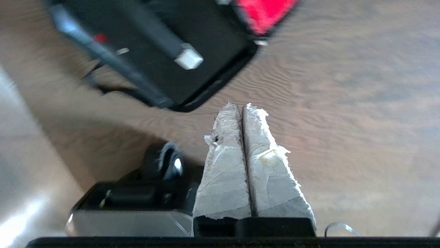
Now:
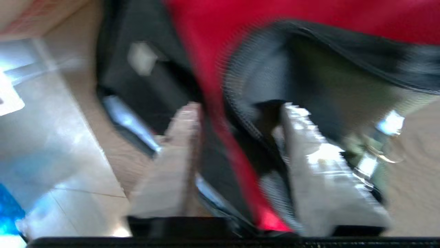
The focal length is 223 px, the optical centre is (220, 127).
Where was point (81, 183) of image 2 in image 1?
out of view
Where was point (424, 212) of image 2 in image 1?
[278, 102]
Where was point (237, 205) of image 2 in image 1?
[169, 88]
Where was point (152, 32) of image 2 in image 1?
out of view
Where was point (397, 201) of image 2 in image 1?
[265, 98]
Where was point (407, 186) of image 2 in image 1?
[269, 87]
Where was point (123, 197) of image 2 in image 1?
[43, 139]
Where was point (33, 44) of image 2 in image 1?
out of view
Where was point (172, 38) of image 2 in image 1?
out of view
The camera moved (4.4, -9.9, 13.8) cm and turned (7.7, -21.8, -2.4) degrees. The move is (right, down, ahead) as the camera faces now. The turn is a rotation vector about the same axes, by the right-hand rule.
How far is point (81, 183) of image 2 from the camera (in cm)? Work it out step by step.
Match in image 1: out of view, so can't triangulate
Depth ≈ 80.8 cm
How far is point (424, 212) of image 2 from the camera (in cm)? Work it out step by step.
Match in image 1: (278, 102)
Lens distortion: small
Corrected for the turn = (278, 102) rotated by (-7.7, 21.8, 2.4) degrees = (384, 135)
Shift in y = 135 − 212 = -77 px
Pixels from centre = 135 − 127 = 8 px
Depth = (focal length × move down − pixels from centre × move ahead) / shift = (223 × (-9.9) − 8 × 13.8) / (-77) = (-2207.7 − 110.4) / (-77) = -2318.1 / (-77) = 30.1 cm
